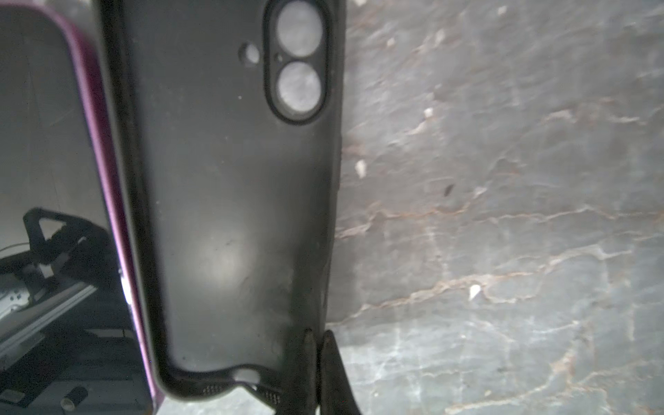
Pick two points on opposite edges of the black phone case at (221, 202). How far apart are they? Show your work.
Physical size ≈ 8.1 cm
Opposite edges: (124, 202), (335, 202)
Size in pixels = 335 − 124 = 211 px
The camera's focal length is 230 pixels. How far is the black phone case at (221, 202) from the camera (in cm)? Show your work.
Depth = focal length × physical size / size in pixels = 230 × 8.1 / 211 = 8.8 cm
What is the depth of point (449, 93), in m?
0.090
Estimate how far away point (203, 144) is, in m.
0.087
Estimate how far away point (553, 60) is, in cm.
9.1
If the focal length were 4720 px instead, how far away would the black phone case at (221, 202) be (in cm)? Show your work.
Depth = focal length × physical size / size in pixels = 4720 × 8.1 / 211 = 181.2 cm
